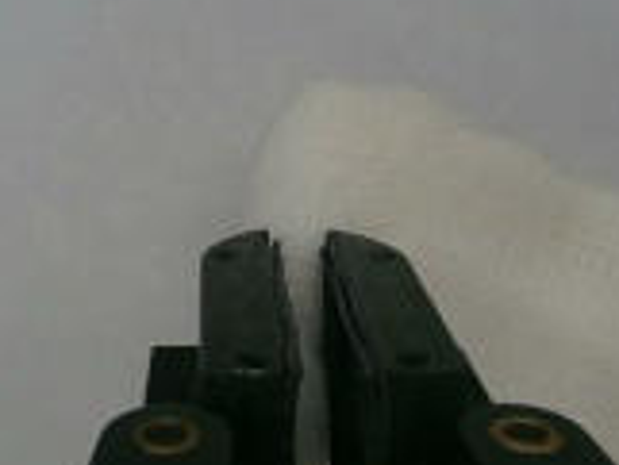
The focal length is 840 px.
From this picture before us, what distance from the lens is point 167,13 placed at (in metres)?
0.184

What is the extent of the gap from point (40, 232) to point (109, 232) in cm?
1.4

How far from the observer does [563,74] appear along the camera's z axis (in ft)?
0.556

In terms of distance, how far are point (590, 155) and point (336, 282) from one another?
3.29 inches

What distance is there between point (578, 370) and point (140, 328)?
7.7cm

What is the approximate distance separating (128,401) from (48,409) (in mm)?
14

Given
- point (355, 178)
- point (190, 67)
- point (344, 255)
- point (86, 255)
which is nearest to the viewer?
point (344, 255)

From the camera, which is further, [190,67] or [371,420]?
[190,67]

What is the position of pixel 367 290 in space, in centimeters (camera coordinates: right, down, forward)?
(0.6, 0.6, 9.0)

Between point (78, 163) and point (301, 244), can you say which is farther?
point (78, 163)

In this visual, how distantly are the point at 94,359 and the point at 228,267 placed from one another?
0.189 feet

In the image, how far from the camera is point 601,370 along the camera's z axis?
0.100m

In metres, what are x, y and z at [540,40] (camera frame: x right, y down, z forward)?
(0.046, -0.039, 0.174)

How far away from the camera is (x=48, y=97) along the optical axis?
17.4 cm

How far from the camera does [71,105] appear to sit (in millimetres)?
172

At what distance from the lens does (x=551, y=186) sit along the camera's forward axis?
0.397ft

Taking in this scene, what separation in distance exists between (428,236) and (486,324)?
0.052 feet

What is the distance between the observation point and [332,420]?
0.301 ft

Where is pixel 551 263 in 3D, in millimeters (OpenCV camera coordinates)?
(30, 4, 108)

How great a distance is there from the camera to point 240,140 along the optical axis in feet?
0.543

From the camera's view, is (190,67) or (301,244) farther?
(190,67)

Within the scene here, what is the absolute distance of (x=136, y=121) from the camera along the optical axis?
0.170 m

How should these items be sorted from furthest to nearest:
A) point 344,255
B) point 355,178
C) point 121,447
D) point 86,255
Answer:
1. point 86,255
2. point 355,178
3. point 344,255
4. point 121,447
